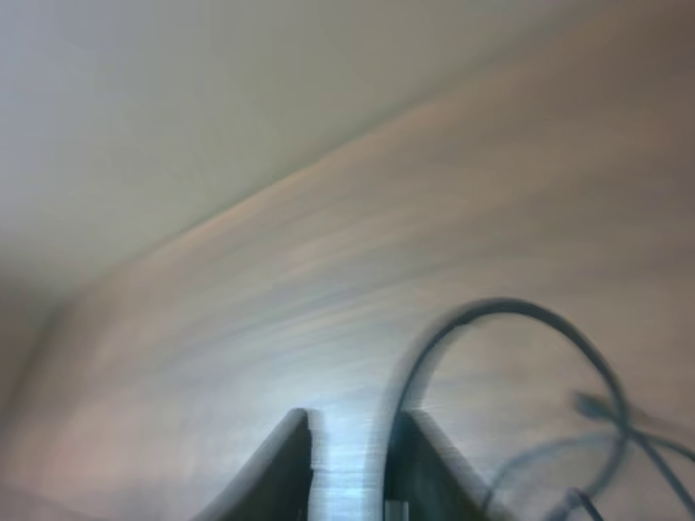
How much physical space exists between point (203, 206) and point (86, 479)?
0.404 m

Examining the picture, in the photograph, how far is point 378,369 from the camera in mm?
395

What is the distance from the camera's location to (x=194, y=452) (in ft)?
1.625

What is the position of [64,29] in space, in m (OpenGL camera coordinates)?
(-0.301, 0.246, -0.503)

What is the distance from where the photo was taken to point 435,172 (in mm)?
467

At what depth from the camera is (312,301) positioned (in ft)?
1.612

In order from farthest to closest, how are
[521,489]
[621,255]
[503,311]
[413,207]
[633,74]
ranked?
1. [413,207]
2. [633,74]
3. [503,311]
4. [621,255]
5. [521,489]

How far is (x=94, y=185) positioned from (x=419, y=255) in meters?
0.544

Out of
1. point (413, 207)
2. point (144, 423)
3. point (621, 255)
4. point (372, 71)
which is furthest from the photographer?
point (144, 423)

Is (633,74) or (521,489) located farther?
(633,74)

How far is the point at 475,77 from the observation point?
0.498 metres

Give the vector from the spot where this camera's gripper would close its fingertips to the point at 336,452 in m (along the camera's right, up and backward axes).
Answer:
(-0.011, -0.121, -0.286)

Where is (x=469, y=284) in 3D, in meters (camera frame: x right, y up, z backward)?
(0.099, -0.019, -0.377)

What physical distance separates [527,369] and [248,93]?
435 millimetres

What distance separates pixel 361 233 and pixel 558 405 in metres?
0.264

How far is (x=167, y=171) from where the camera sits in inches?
26.73

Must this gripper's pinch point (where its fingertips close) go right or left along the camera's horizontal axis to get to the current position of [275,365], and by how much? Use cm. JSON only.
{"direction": "left", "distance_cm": 7.5}

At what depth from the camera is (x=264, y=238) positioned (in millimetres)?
616

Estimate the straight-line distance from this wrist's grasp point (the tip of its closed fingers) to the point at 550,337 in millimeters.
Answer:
259

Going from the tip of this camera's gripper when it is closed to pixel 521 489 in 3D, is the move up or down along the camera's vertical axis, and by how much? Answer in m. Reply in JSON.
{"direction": "down", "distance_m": 0.105}

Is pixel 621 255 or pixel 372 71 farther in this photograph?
pixel 372 71

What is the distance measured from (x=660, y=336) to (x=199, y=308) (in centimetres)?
52.9

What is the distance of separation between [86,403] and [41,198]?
1.072 ft

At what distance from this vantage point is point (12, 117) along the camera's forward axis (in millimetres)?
613

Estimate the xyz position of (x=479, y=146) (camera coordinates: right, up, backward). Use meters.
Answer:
(0.126, 0.108, -0.443)

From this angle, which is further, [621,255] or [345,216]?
[345,216]

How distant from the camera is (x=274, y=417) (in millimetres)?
445
